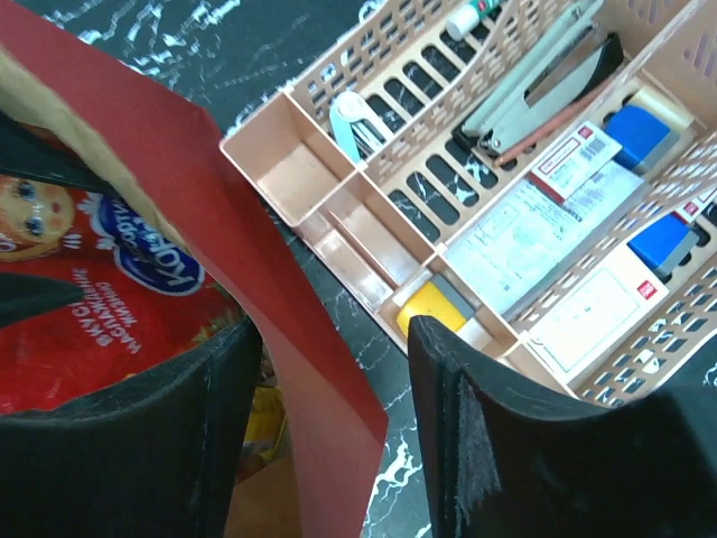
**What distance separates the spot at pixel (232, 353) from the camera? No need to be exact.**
11 centimetres

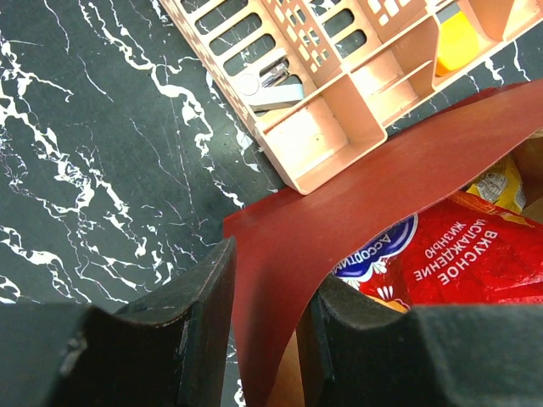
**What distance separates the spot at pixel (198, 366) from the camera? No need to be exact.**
7 centimetres

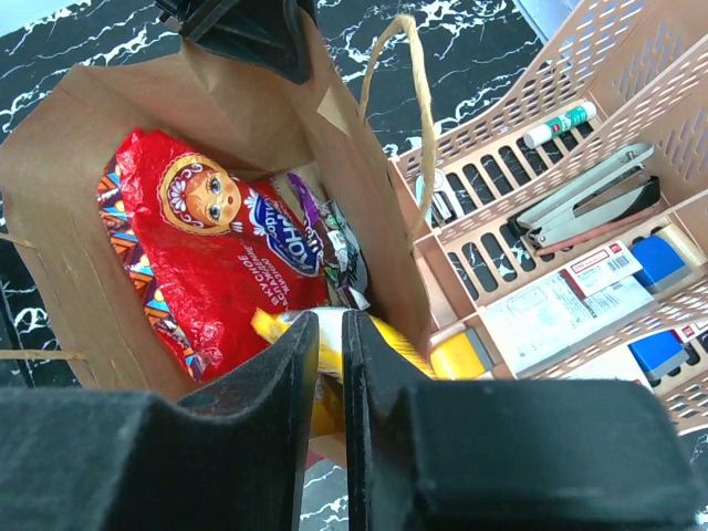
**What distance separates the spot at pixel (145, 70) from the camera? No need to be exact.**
26 centimetres

